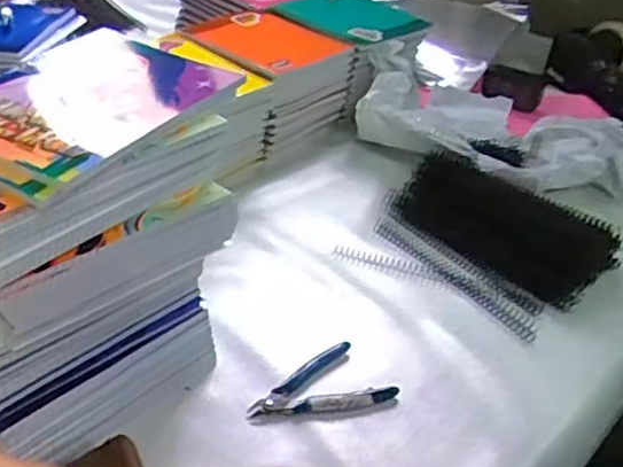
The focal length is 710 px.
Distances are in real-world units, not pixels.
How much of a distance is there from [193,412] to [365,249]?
29.5 centimetres

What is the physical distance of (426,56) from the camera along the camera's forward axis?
1.16 m

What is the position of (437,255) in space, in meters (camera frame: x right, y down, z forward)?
(0.140, 0.024, 0.806)

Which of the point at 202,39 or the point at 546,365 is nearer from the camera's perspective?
the point at 546,365

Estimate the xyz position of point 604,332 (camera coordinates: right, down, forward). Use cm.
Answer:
(29.3, 9.9, 74.1)

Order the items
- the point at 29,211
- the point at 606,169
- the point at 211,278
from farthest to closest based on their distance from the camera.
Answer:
the point at 606,169 > the point at 211,278 > the point at 29,211

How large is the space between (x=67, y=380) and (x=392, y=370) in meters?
0.29

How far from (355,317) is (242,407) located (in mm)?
164

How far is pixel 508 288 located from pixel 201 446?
382 millimetres

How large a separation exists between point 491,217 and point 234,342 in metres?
0.34

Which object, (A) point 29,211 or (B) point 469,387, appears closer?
(A) point 29,211

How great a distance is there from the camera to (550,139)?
985 millimetres

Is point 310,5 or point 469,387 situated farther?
point 310,5

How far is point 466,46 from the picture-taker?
1208 mm

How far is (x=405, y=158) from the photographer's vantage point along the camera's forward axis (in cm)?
97.3

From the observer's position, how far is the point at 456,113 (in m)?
1.08

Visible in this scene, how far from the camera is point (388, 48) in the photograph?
102.9cm

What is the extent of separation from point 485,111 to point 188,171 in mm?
674

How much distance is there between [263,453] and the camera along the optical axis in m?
0.56

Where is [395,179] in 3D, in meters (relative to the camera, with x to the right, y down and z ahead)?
(0.112, -0.073, 0.972)

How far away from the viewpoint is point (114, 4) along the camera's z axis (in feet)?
4.66

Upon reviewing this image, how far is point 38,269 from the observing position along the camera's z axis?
0.45 m

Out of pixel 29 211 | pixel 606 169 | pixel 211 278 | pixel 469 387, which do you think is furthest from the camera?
pixel 606 169
